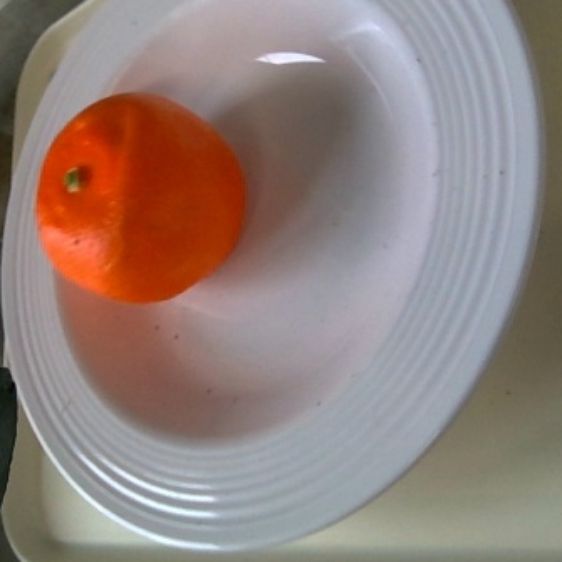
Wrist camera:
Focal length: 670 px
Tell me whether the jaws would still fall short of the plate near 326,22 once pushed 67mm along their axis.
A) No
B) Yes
B
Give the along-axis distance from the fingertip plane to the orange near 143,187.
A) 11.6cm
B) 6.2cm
A
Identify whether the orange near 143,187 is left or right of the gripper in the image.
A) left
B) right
A
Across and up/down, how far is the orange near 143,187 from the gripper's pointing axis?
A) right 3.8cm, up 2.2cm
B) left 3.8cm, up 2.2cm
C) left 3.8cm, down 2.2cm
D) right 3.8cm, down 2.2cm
C
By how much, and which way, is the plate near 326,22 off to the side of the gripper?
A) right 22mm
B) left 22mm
A
